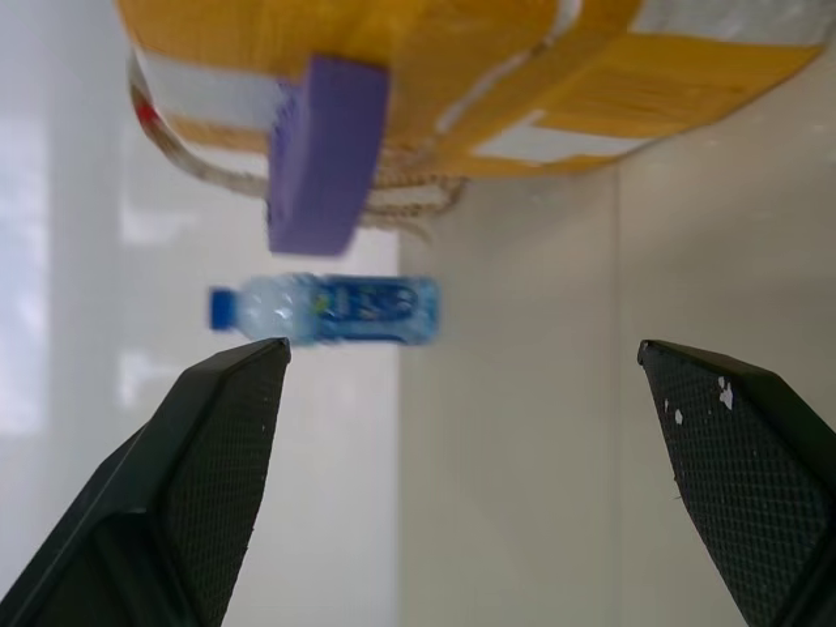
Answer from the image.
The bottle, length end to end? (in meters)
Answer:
About 0.204 m.
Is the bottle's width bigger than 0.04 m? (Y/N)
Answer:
Y.
